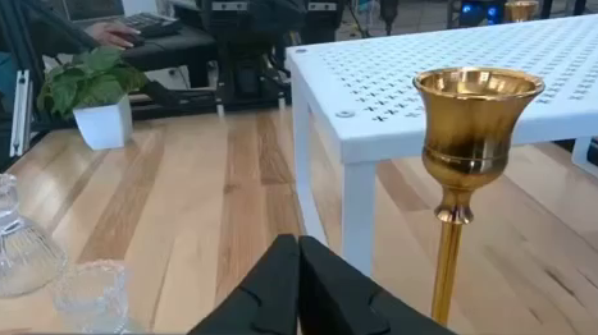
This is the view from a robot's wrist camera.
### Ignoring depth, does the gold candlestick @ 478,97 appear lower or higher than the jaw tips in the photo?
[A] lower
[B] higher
B

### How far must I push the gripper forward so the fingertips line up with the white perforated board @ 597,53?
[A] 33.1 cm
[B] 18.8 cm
B

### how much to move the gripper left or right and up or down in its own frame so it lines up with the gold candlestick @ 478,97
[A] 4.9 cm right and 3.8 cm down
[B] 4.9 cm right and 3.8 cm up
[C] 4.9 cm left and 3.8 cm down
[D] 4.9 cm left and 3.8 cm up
B

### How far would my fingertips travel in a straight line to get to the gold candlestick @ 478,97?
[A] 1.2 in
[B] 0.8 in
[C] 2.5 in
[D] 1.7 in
C

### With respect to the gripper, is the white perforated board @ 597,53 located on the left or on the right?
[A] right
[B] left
A

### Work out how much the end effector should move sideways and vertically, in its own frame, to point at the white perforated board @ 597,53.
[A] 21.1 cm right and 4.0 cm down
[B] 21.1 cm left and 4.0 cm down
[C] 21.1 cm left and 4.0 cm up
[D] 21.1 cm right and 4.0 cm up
D

